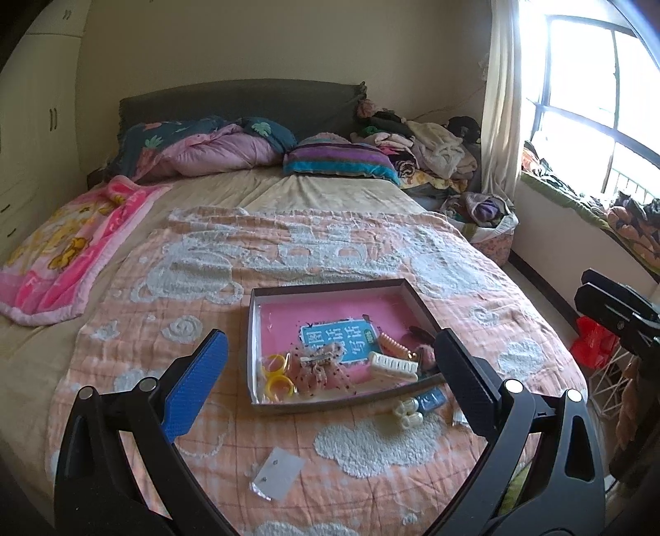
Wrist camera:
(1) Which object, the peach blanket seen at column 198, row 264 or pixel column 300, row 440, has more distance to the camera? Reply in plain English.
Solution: Comparing the peach blanket seen at column 198, row 264 with pixel column 300, row 440, the object at greater depth is the peach blanket seen at column 198, row 264.
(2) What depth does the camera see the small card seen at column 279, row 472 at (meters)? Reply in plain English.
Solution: In this image, the depth of the small card seen at column 279, row 472 is roughly 0.213 meters.
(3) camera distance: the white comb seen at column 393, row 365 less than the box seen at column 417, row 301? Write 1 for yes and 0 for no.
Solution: 1
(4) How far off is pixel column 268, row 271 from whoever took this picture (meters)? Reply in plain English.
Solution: From the viewpoint of this photo, pixel column 268, row 271 is 0.526 meters away.
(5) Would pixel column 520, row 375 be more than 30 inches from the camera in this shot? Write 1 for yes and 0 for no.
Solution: 0
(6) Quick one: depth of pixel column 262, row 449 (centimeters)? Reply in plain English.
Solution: The distance between the lens and pixel column 262, row 449 is 24.0 centimeters.
